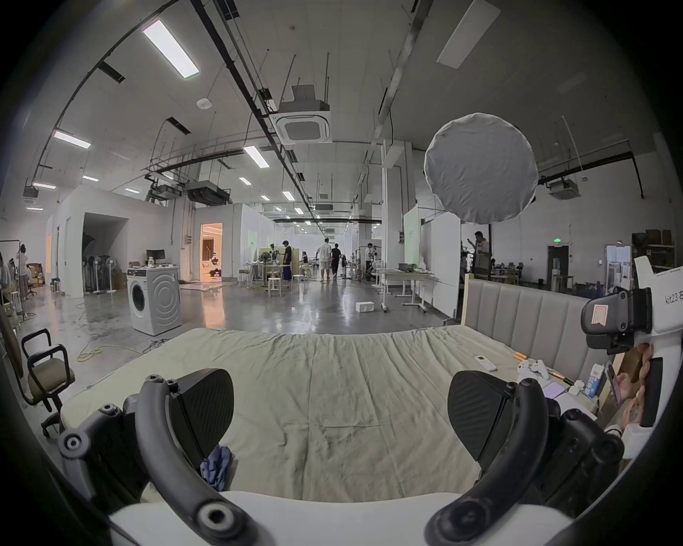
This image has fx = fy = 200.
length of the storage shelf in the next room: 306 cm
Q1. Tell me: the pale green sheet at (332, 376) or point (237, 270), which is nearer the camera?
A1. the pale green sheet at (332, 376)

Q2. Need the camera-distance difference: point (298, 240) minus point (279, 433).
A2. 7.54 metres

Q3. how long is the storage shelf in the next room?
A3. the storage shelf in the next room is 306 cm long.

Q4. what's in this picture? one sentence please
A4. a wide fisheye view of a big open indoor space, with a bed covered by a plain sheet up front, a white washing machine to the left and several people further back.

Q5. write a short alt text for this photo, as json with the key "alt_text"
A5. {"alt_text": "fisheye view over a bed in a large indoor workspace, with black gripper parts in the foreground and people in the background"}

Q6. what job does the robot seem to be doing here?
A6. it seems to be working at the bed, maybe making it or tidying the sheet.

